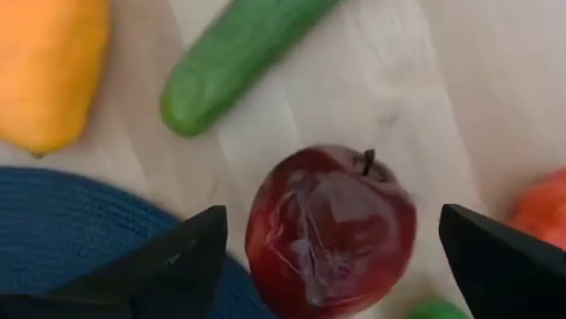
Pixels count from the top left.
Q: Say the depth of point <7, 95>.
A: 16.4 cm from the camera.
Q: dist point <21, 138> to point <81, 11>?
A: approx 6.6 cm
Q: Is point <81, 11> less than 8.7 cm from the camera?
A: Nope
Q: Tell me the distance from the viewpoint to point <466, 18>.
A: Its depth is about 21.1 cm.
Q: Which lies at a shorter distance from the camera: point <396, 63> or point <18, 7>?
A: The nearer one is point <18, 7>.
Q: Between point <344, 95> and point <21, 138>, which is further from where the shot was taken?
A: Point <344, 95> is the more distant one.
